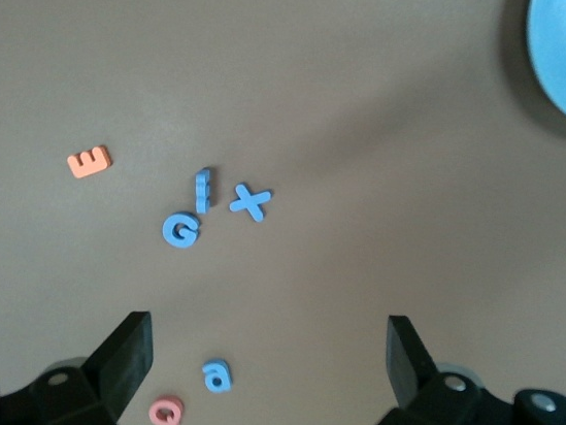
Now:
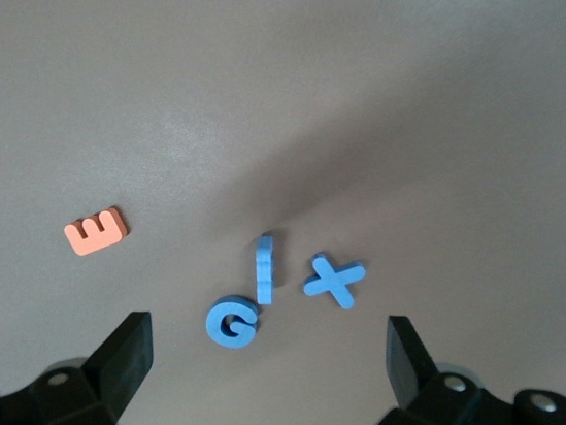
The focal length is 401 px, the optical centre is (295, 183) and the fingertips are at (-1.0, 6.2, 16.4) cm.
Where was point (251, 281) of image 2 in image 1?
[193, 199]
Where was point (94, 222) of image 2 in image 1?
[88, 155]
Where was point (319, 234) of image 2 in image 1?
[241, 170]
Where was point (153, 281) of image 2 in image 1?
[127, 198]
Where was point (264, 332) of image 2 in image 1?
[202, 237]
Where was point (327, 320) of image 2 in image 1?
[244, 229]
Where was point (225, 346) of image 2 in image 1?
[175, 246]
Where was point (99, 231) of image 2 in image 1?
[91, 161]
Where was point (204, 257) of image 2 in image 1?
[163, 183]
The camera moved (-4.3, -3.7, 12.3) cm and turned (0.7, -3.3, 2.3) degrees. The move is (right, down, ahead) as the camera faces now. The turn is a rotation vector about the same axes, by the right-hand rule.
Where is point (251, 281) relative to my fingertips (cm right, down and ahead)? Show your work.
In image 1: (193, 199)
Lens distortion: small
Without the rotation = (193, 199) rotated by (-0.7, 3.3, -2.3) degrees = (218, 207)
Disparity in y = 207 − 281 = -74 px
Pixels from centre = 207 − 183 = 24 px
Depth = (focal length × move down − pixels from centre × move ahead) / disparity = (401 × (-3.7) − 24 × 12.3) / (-74) = (-1483.7 − 295.2) / (-74) = -1778.9 / (-74) = 24.0 cm
Right of the camera = (x − centre x) × depth / focal length = (251 − 295) × 24.0 / 401 = -2.6 cm
Down from the camera = (y − centre y) × depth / focal length = (281 − 183) × 24.0 / 401 = 5.9 cm
Offset = (right, down, depth) − fingertips = (-2.6, 5.9, 24.0) − (-1.0, 6.2, 16.4) = (-1.6, -0.3, 7.6) cm
Between the fingers? no
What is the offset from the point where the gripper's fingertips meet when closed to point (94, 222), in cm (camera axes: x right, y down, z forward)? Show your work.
In image 1: (88, 155)
Lens distortion: small
Without the rotation = (88, 155) rotated by (-0.7, 3.3, -2.3) degrees = (116, 168)
Disparity in y = 168 − 222 = -54 px
Pixels from centre = 168 − 183 = -15 px
Depth = (focal length × move down − pixels from centre × move ahead) / disparity = (401 × (-3.7) − (-15) × 12.3) / (-54) = (-1483.7 − (-184.5)) / (-54) = -1299.2 / (-54) = 24.1 cm
Right of the camera = (x − centre x) × depth / focal length = (94 − 295) × 24.1 / 401 = -12.1 cm
Down from the camera = (y − centre y) × depth / focal length = (222 − 183) × 24.1 / 401 = 2.3 cm
Offset = (right, down, depth) − fingertips = (-12.1, 2.3, 24.1) − (-1.0, 6.2, 16.4) = (-11.1, -3.9, 7.7) cm
Between the fingers? no
